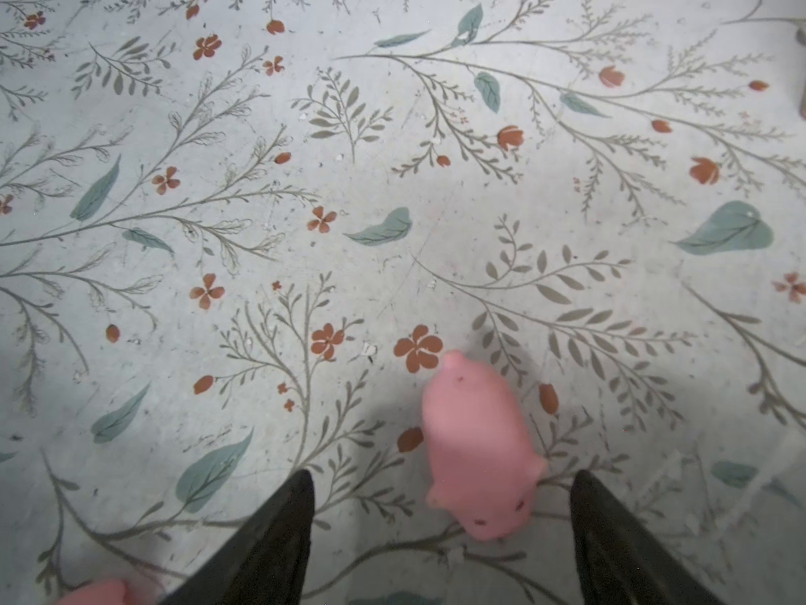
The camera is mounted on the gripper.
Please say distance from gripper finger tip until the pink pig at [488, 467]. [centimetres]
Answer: 1.7 centimeters
